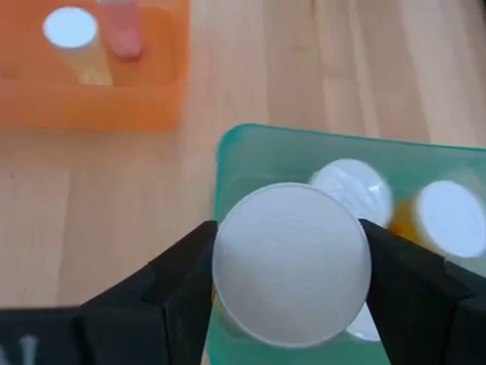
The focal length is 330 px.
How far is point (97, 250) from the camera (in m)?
0.204
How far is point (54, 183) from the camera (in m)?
0.210
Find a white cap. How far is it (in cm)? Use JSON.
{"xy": [293, 253], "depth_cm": 9.0}
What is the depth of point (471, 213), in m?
0.180
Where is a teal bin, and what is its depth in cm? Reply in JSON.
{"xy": [268, 155], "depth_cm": 21.8}
